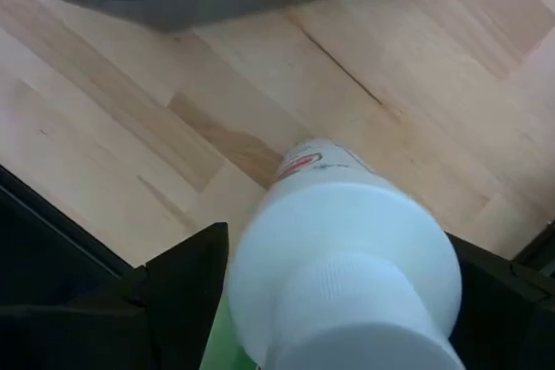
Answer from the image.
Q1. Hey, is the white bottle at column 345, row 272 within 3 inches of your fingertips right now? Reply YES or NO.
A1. YES

